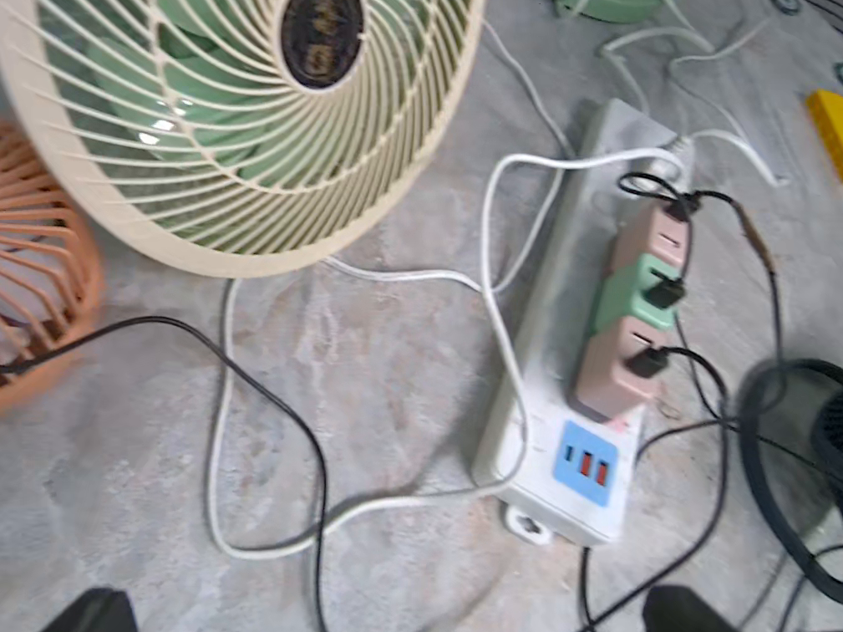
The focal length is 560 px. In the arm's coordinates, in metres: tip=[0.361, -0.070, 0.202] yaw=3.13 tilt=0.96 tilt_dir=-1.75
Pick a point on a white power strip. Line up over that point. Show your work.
White power strip: at (566, 501)
Where the gripper would land: (297, 603)
Gap right in the image ≈ 0.131 m
Gap up in the image ≈ 0.043 m
Image right, in the arm's axes = (cos(yaw), sin(yaw)) = (cos(3.13), sin(3.13)) = (-1.000, 0.012)
Image up, in the arm's axes = (-sin(yaw), cos(yaw)) = (-0.012, -1.000)
Move = gap right · image right + gap up · image up = 0.131 · (-1.000, 0.012) + 0.043 · (-0.012, -1.000) = (-0.132, -0.041) m
New position = tip + move = (0.361, -0.070) + (-0.132, -0.041) = (0.229, -0.111) m
Distance to move = √((-0.132)² + (-0.041)²) = 0.138 m
Lined up to begin with (within 0.02 m)? 0.138 ≥ 0.02, so no
